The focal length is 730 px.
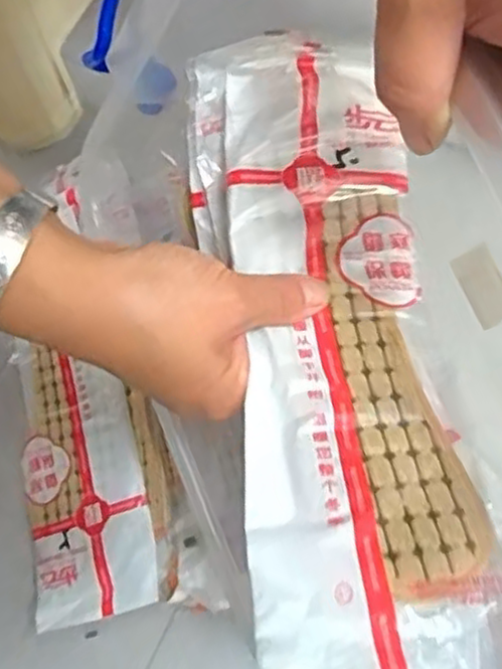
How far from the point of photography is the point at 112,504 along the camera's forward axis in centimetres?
53.0

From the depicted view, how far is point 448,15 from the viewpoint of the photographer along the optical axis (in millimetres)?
176

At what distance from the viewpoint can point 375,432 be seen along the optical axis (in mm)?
300

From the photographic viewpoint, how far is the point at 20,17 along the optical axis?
1.750 ft

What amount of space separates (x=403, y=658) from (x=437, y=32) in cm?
19.3

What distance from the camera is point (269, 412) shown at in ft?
0.998

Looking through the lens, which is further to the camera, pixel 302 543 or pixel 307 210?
pixel 307 210

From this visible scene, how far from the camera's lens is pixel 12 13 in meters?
0.525

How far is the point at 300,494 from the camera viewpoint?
28.1cm

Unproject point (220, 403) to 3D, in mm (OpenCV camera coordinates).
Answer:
(-12, 28, 299)

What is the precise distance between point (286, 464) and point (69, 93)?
1.473 ft

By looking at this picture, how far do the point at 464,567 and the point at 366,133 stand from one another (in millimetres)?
210

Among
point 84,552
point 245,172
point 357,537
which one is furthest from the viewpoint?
point 84,552

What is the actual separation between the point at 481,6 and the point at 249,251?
17.9 centimetres

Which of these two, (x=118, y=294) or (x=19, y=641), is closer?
(x=118, y=294)

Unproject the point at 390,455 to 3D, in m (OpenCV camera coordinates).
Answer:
(0.056, 0.048, 0.293)

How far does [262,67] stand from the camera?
347mm

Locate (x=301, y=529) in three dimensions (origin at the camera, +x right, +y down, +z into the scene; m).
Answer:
(0.019, 0.072, 0.273)

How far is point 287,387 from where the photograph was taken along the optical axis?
0.306 m

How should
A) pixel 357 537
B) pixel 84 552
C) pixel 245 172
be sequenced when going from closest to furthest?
1. pixel 357 537
2. pixel 245 172
3. pixel 84 552

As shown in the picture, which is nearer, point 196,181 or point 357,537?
point 357,537

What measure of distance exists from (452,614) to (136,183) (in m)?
0.398

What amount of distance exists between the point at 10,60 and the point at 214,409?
0.383m
